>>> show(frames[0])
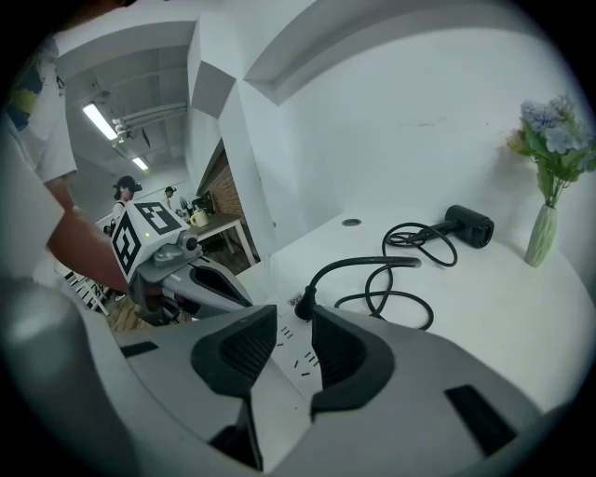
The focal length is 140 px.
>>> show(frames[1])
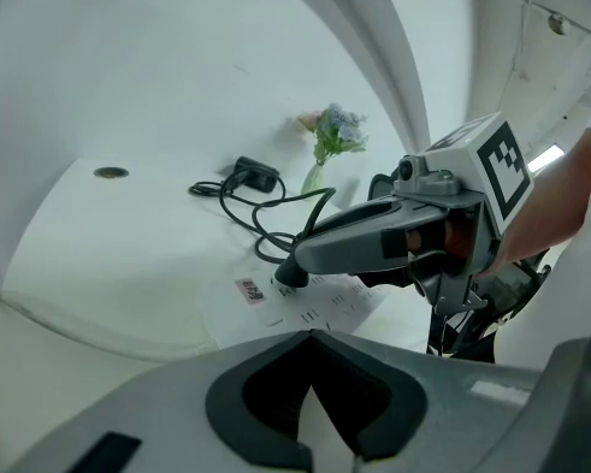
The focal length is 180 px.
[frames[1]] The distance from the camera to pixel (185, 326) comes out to 12.0 centimeters.
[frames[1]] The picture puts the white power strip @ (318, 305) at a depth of 15.1 centimeters.
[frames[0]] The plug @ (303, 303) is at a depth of 14.7 centimeters.
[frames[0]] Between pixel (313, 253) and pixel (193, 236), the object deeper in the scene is pixel (313, 253).
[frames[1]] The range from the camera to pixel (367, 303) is 18.0 centimeters.
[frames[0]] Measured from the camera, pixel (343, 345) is 6.8 centimeters away.
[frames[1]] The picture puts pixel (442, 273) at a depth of 11.9 centimeters.
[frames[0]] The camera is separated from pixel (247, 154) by 63.8 centimeters.
